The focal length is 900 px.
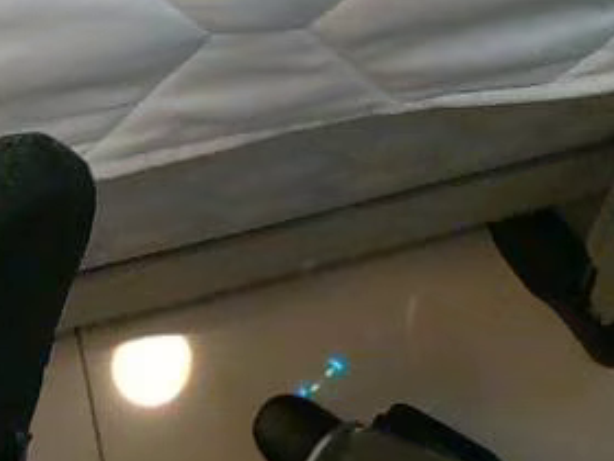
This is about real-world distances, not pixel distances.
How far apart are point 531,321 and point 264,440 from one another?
0.251 metres

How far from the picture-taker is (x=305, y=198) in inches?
18.61

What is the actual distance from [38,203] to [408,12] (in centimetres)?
23.4

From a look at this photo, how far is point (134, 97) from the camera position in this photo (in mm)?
298

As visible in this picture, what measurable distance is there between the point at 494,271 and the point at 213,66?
1.806 ft

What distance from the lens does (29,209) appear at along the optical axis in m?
0.085

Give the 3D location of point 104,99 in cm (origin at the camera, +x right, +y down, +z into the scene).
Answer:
(-6.7, -4.3, 29.5)

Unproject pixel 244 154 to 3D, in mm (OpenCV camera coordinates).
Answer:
(-26, -32, 371)

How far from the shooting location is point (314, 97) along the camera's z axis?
1.057 ft

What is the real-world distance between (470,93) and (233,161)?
10.1 centimetres

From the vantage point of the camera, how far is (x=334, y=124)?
13.84 inches

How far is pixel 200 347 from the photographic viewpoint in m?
0.785

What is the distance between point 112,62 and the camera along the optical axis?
284 mm

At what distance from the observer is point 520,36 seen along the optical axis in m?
0.323

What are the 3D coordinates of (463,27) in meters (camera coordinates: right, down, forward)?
(0.056, -0.072, 0.313)

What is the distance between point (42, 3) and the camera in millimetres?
266

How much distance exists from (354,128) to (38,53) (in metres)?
0.139

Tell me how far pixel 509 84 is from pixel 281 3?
0.106 meters
